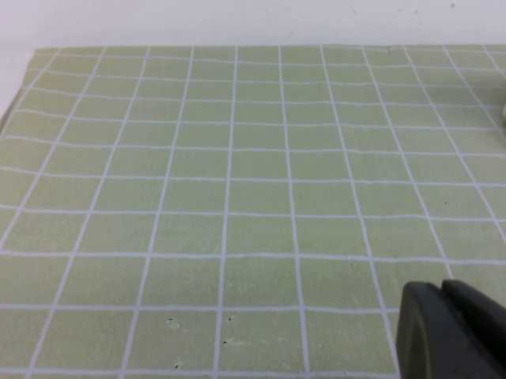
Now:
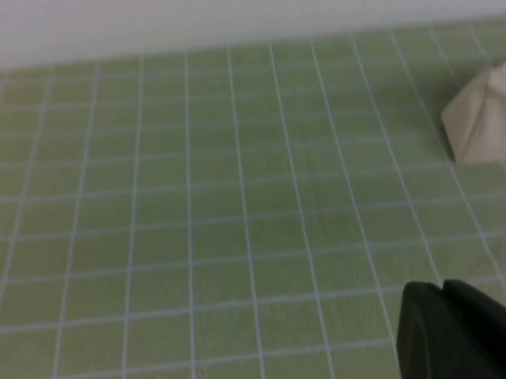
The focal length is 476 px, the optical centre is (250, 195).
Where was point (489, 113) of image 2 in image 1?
out of view
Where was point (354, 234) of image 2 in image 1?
[412, 206]
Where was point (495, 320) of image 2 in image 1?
on the gripper
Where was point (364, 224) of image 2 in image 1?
[424, 198]
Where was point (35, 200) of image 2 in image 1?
[68, 147]
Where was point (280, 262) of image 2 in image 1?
[327, 223]
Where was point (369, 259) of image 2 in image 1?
[430, 229]
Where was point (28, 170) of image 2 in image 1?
[65, 123]
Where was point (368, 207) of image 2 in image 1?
[428, 183]
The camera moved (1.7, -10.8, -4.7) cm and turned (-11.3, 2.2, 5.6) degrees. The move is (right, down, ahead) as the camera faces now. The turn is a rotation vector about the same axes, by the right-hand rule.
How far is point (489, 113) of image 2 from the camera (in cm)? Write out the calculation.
In image 1: out of view, so can't triangulate
Depth ≈ 39.2 cm
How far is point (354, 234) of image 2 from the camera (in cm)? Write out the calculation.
In image 1: (412, 206)
Lens distortion: small
With the camera's turn undone = (412, 206) rotated by (11.3, -2.2, -5.6) degrees = (390, 97)
Shift in y = 97 - 234 = -137 px
Pixels from centre = 97 - 195 = -98 px
Depth = (focal length * move down - pixels from centre * move ahead) / shift = (476 * (-10.8) - (-98) * (-4.7)) / (-137) = (-5140.8 - 460.6) / (-137) = -5601.4 / (-137) = 40.9 cm
